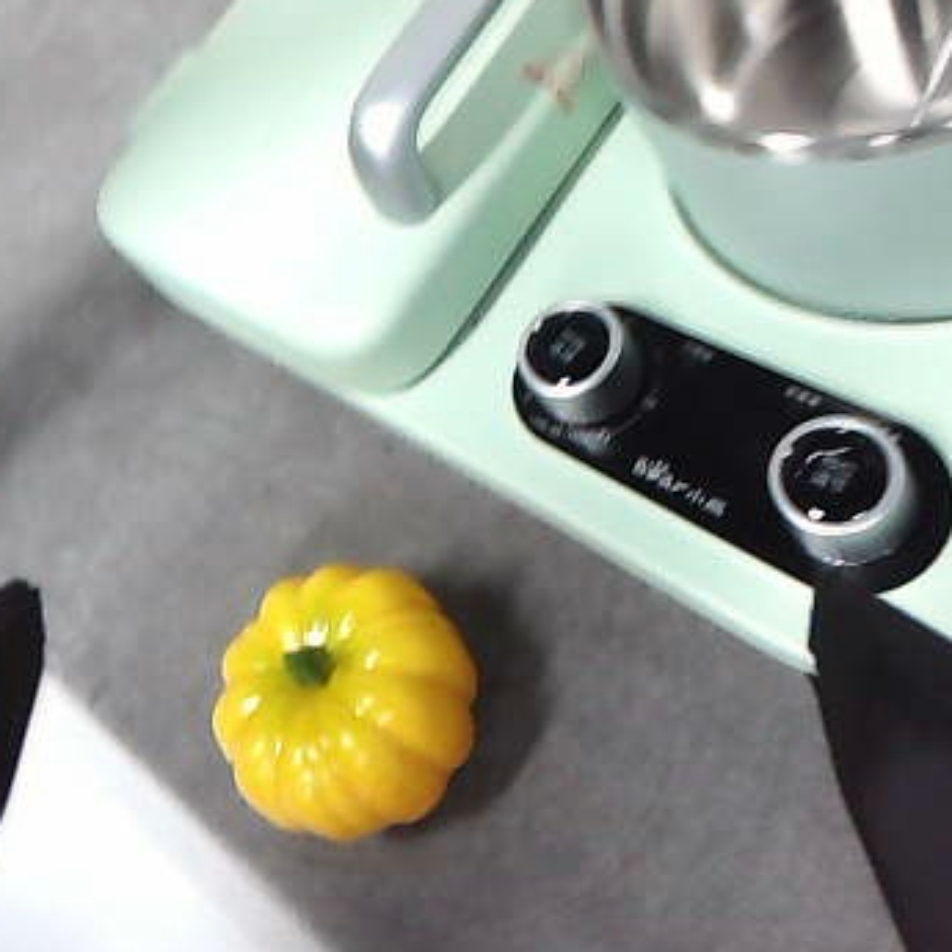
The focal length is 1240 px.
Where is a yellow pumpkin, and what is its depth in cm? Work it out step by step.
Pixel: (343, 729)
Opposite edges: (332, 836), (360, 570)
Span in the image = √((360 − 332)² + (836 − 570)²) = 267 px
Real span ≈ 7.8 cm
Depth = focal length × real span / span in the image = 1240 × 7.8 / 267 = 36.2 cm
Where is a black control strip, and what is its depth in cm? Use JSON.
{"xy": [707, 420], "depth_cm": 35.2}
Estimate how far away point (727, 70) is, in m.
0.36
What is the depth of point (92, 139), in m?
0.65
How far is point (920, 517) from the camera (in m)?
0.31
